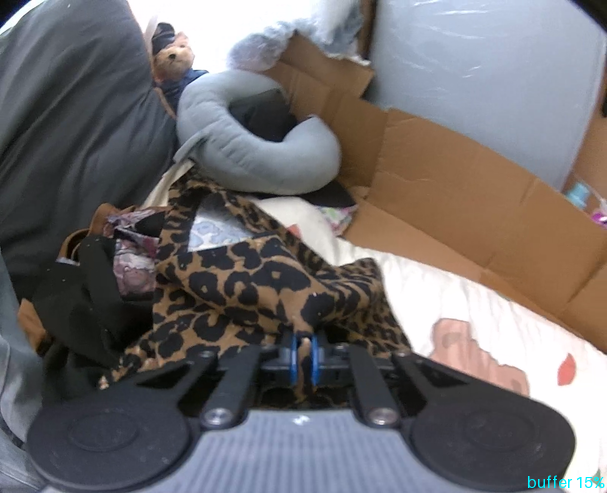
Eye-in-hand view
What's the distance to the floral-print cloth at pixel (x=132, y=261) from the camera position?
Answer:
Roughly 8.5 in from the viewpoint.
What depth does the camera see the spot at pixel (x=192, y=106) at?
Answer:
I'd estimate 13.4 in.
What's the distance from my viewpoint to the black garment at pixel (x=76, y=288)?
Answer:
The black garment at pixel (x=76, y=288) sits about 7.8 in away.
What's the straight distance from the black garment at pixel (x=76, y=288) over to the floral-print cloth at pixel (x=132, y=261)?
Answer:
Roughly 2.6 in.
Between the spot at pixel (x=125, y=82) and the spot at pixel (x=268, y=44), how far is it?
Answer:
My estimate is 10.1 in.
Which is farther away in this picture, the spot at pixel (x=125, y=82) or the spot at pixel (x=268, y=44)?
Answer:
The spot at pixel (x=268, y=44) is further.
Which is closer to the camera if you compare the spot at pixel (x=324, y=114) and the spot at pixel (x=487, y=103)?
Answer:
The spot at pixel (x=487, y=103), by the look of it.
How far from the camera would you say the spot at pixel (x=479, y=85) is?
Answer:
It's roughly 13.1 in from the lens.
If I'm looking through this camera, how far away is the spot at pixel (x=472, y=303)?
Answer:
14.4 in or so.
